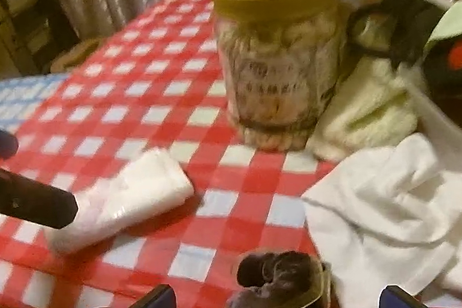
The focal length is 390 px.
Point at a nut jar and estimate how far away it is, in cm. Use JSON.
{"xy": [276, 27], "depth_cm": 25.6}
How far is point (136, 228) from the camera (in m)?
0.283
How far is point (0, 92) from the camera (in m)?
1.224
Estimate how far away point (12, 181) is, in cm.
13.9
